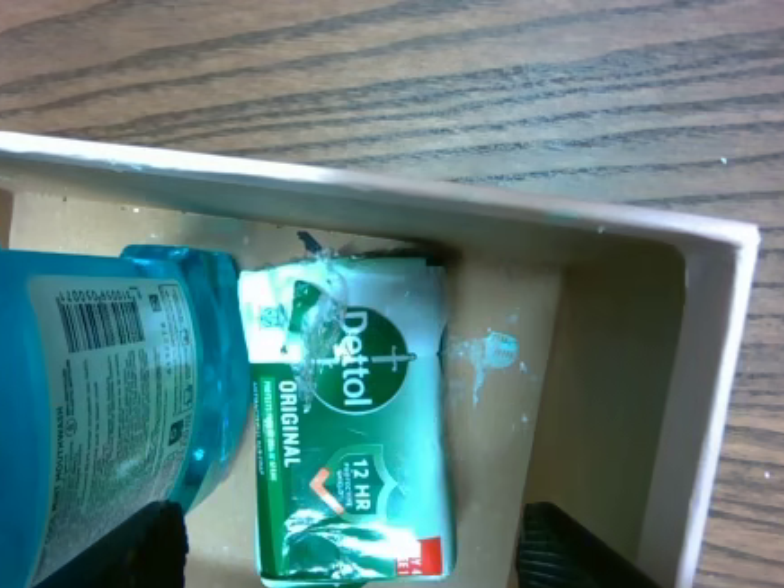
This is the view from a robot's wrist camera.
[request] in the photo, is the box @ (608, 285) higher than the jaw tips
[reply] yep
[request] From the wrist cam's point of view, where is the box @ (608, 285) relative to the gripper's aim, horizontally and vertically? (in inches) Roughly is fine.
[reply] right 2; up 1
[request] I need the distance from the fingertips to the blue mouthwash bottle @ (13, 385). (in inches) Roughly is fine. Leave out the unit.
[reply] 2
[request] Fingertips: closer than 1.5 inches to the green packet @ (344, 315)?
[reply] nope
